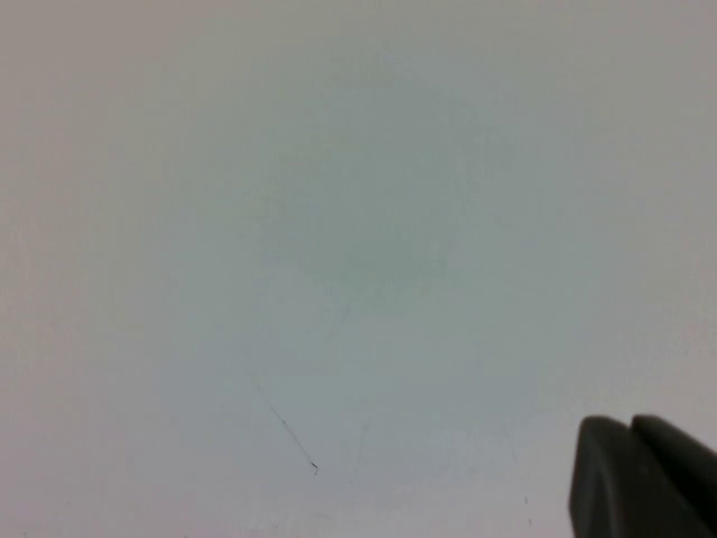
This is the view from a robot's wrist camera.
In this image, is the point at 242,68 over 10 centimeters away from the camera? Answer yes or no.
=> yes
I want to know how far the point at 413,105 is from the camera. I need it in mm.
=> approx. 289 millimeters
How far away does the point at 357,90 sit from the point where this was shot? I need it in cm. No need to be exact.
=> approx. 29 centimeters
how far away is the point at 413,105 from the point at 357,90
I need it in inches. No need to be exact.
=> approx. 1 inch
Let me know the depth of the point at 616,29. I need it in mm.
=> approx. 275 millimeters
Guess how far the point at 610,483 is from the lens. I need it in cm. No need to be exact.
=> approx. 9 centimeters
